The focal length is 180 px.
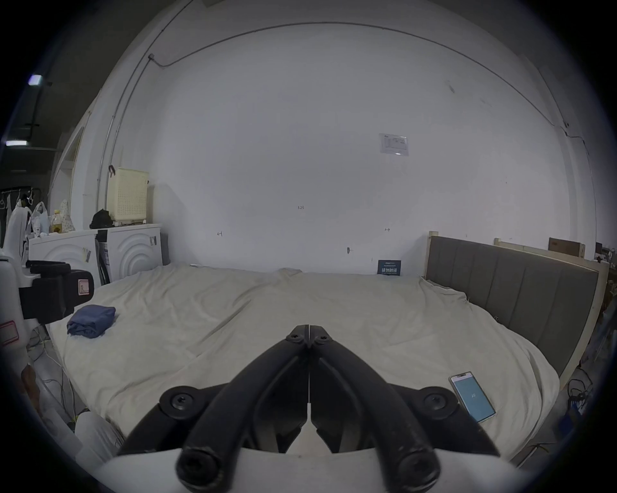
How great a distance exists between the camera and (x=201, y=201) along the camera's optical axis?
131.9 cm

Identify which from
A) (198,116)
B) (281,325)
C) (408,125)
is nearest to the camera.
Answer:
(281,325)

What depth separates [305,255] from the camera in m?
1.276

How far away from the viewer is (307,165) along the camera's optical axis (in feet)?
3.941

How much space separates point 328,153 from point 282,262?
838mm

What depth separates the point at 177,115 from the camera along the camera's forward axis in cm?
123.2

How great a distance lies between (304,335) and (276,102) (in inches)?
63.54

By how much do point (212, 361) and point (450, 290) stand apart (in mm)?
1035

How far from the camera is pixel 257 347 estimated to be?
1.512ft

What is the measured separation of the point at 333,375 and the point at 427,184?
1.464 meters

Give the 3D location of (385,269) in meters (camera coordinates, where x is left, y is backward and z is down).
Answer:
(-0.554, -1.231, 0.163)

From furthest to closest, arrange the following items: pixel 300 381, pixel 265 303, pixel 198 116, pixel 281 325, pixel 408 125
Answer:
1. pixel 198 116
2. pixel 408 125
3. pixel 265 303
4. pixel 281 325
5. pixel 300 381

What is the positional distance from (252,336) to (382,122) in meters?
1.525

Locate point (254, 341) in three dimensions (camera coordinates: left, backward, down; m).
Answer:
(0.162, -0.483, 0.284)

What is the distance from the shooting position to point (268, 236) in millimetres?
1289

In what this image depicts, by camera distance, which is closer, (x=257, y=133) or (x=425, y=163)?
(x=425, y=163)

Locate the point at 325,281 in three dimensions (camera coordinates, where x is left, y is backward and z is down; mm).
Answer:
(-96, -1050, 200)

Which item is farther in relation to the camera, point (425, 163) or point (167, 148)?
point (167, 148)

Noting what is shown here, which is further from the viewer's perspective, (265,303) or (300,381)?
(265,303)

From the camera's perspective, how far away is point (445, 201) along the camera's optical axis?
3.665ft

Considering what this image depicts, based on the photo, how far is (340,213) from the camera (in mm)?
1221

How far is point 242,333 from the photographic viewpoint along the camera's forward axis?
51.5 cm

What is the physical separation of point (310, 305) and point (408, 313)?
407 mm
